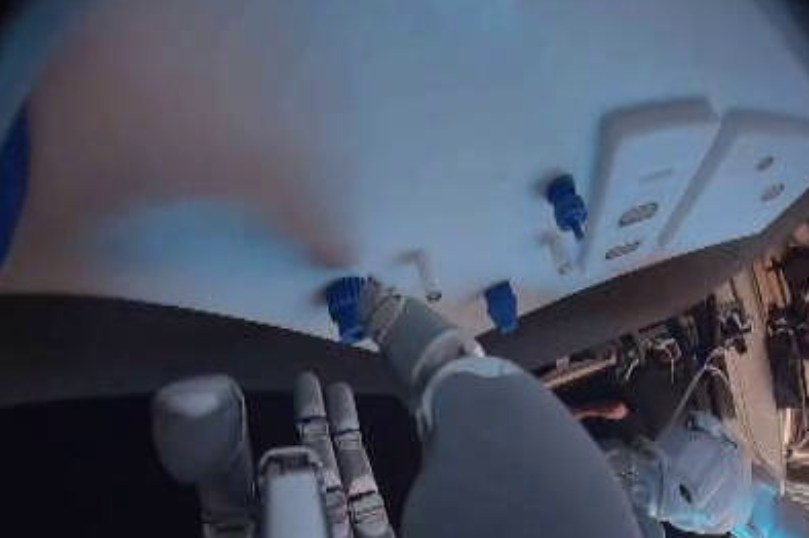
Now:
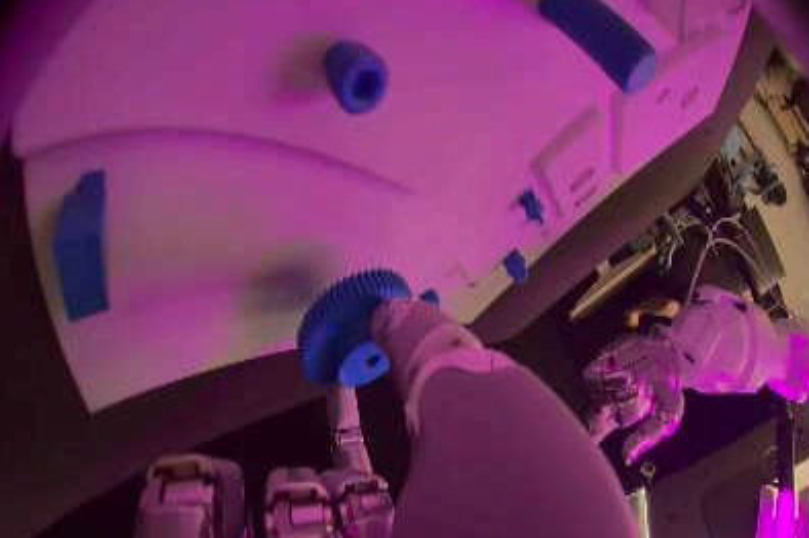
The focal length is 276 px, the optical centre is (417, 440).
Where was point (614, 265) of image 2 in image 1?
[573, 363]
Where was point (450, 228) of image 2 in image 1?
[428, 157]
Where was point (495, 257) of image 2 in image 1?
[480, 279]
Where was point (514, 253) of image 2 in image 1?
[502, 288]
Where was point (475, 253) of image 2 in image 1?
[455, 250]
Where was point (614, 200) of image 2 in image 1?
[632, 282]
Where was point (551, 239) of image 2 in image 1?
[552, 293]
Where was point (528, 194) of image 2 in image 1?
[569, 186]
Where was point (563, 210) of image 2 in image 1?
[591, 253]
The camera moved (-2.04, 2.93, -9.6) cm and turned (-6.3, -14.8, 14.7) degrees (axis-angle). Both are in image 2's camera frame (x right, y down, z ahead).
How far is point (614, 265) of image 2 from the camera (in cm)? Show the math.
Match in image 1: (573, 363)
Lens distortion: too large to triangulate
Depth by eye ≈ 115.8 cm
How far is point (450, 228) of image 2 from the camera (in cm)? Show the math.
Match in image 1: (428, 157)
Lens distortion: too large to triangulate
Depth by eye ≈ 15.7 cm
